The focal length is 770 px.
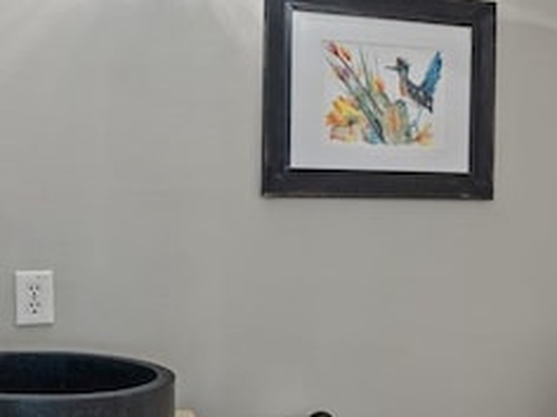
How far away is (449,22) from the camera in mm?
2168

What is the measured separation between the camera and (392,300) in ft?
6.97

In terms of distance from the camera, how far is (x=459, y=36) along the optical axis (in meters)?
2.18

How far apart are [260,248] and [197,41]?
558 mm

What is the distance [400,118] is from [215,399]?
2.97 feet

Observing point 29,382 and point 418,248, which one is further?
point 418,248

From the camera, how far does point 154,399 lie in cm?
127

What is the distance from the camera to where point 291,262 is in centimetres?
206

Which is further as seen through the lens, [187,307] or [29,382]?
[187,307]

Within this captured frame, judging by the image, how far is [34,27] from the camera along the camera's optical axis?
75.9 inches

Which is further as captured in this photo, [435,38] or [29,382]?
[435,38]

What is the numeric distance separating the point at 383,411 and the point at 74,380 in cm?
91

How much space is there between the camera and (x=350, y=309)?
2.10m

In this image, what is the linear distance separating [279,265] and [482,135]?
700 mm

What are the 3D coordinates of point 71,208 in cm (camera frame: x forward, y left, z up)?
(194, 50, 0)

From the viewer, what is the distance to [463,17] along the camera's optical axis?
2180 millimetres

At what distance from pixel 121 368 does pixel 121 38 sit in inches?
34.0

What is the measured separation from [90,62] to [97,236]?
43cm

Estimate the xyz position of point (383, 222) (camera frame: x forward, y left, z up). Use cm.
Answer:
(212, -30, -4)

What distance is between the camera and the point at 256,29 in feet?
6.70

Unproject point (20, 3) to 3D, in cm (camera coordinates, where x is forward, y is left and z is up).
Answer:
(192, 61, 49)
